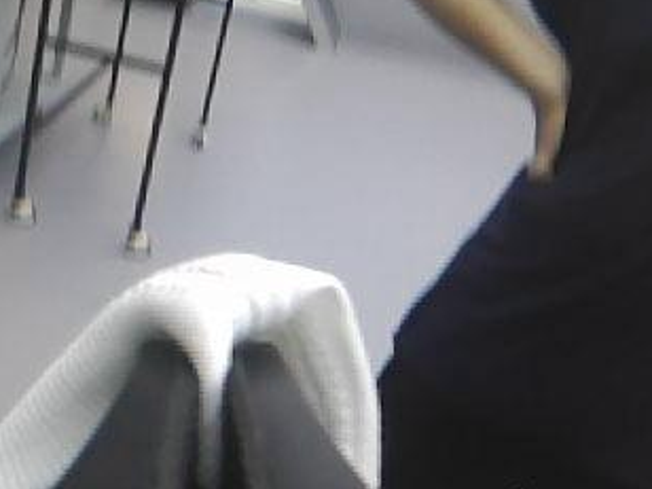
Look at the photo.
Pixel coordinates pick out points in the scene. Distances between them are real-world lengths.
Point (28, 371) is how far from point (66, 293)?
35.7 centimeters
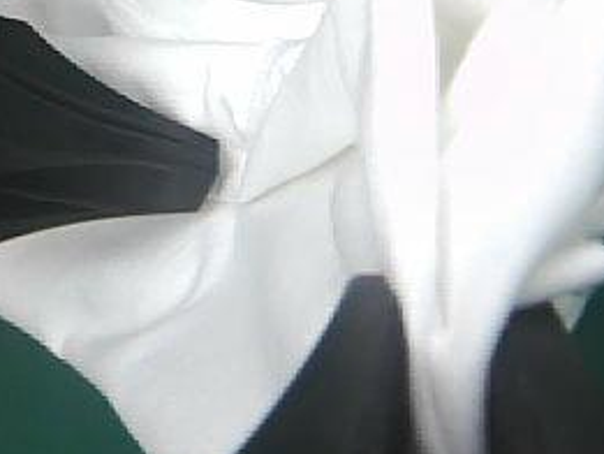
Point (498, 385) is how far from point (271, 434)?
2.0 centimeters
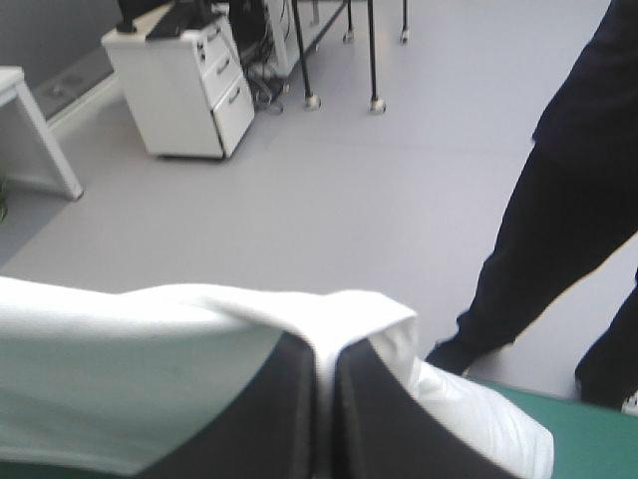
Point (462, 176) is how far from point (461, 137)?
30.0 centimeters
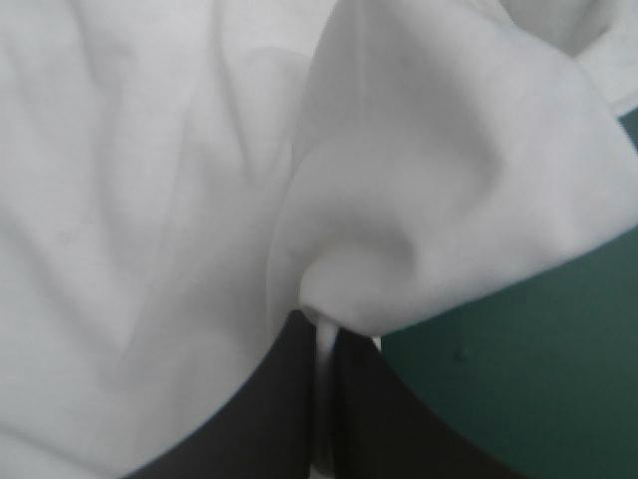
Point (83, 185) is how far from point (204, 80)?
5.6 centimeters
